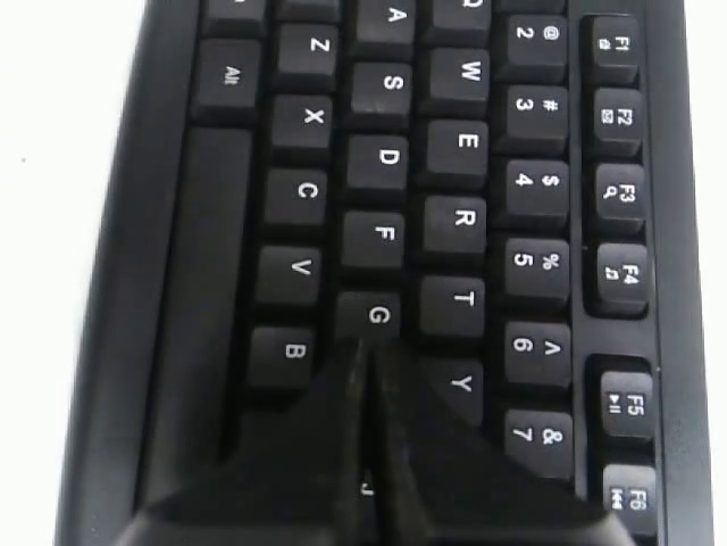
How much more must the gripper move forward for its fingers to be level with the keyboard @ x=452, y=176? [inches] 1.2
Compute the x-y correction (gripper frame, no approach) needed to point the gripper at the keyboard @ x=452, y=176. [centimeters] right 2.0 / up 4.3
